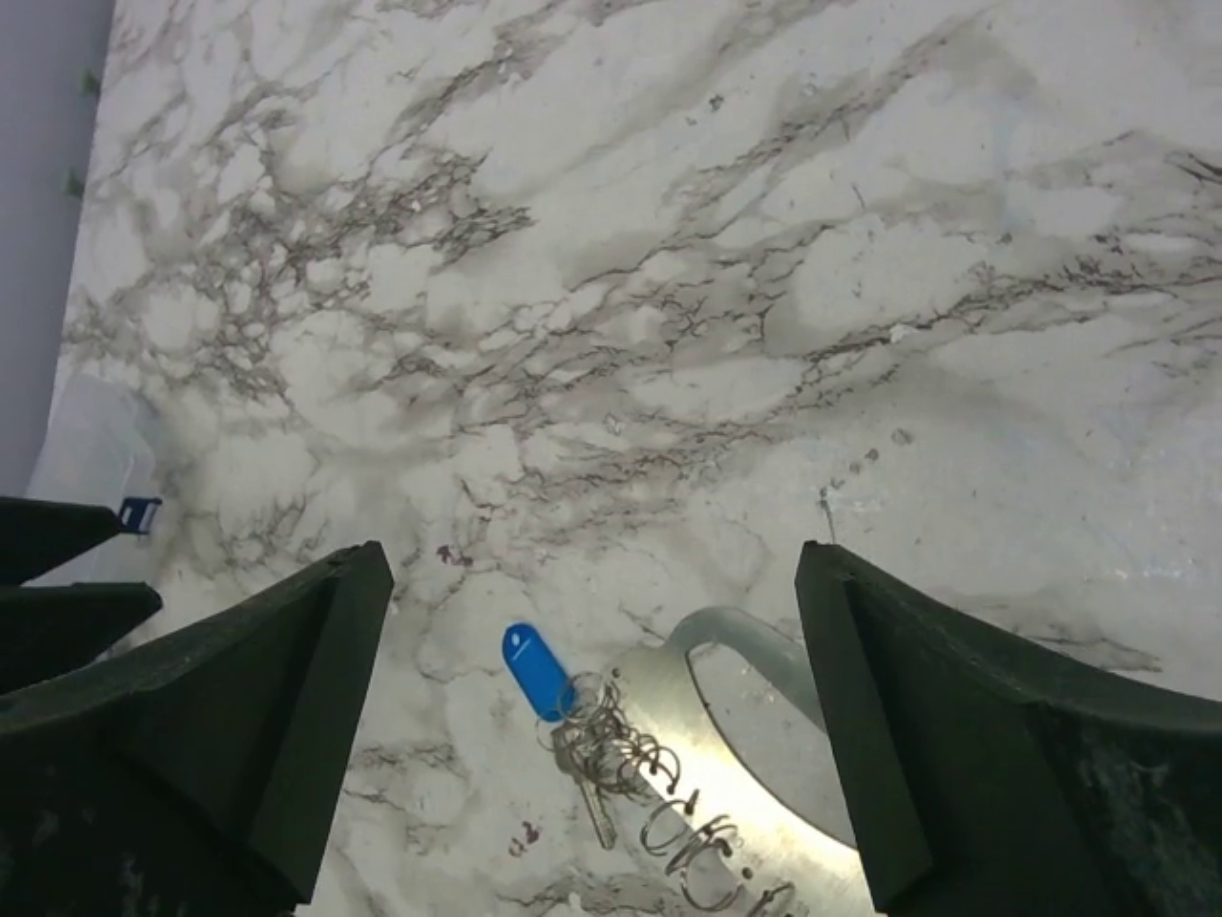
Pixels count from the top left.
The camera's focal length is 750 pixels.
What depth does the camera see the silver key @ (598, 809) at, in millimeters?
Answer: 311 mm.
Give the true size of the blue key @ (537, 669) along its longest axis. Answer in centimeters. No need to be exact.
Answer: 5 cm.
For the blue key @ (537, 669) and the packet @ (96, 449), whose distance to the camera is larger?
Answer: The packet.
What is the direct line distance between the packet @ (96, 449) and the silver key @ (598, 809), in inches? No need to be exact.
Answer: 18 in.
